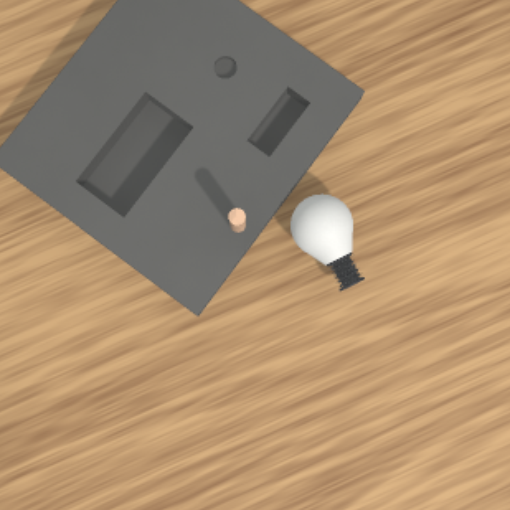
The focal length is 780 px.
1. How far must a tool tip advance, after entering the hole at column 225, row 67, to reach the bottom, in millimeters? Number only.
4
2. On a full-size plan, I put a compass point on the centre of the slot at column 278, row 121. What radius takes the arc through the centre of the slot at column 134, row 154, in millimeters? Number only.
70
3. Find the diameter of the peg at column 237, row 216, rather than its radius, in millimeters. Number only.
7
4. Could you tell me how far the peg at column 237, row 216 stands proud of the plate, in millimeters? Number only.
29
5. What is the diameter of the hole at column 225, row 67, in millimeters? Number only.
11
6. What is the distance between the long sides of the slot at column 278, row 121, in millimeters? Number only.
13
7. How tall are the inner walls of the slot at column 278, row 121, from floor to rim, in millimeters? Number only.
12
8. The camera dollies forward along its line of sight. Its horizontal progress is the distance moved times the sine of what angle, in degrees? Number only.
4
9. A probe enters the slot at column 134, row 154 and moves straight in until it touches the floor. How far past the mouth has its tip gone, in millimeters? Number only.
15
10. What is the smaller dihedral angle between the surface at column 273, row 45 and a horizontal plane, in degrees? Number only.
0
